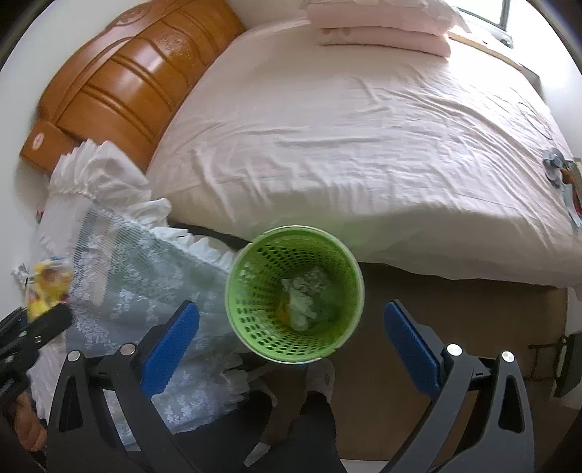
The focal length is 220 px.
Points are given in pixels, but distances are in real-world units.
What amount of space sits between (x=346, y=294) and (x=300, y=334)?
17.2cm

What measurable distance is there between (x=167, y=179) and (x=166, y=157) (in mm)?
111

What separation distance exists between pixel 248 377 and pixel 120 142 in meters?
0.967

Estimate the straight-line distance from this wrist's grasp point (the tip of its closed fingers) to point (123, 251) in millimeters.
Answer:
323

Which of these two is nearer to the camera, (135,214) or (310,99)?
(135,214)

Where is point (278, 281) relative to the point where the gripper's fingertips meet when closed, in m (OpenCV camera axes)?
(-0.034, 0.085, 0.518)

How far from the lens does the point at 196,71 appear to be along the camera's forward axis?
804 millimetres

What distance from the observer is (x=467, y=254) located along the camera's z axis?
0.445 metres

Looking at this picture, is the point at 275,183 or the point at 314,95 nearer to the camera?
the point at 275,183

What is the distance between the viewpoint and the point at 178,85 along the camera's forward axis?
0.740 m

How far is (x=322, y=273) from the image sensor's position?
63.7 centimetres

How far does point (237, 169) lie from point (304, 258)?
0.987 feet

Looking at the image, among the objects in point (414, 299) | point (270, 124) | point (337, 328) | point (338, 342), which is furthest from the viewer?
point (414, 299)

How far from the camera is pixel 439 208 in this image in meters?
0.404

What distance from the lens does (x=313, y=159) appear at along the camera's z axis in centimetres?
52.4

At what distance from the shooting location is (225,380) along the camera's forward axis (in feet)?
1.915

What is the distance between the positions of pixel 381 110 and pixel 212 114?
576 millimetres

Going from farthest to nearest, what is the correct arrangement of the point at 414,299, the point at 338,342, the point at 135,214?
the point at 414,299, the point at 338,342, the point at 135,214

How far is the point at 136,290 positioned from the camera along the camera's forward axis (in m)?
0.328

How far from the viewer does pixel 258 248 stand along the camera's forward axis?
0.477m

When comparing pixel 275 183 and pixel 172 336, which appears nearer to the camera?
pixel 172 336

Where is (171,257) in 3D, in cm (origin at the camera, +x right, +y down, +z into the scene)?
(-22.8, 3.4, 39.1)

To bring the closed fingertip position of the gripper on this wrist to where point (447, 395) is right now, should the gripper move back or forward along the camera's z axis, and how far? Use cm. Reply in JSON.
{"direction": "back", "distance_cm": 8.5}

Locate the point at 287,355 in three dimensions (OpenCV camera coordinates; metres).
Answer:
(-0.005, 0.222, 0.391)

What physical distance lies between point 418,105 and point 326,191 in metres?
0.445

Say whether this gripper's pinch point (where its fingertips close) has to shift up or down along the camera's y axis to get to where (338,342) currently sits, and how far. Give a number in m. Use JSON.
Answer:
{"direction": "down", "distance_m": 0.145}

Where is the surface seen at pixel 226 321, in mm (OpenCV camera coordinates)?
(-163, 209, 537)
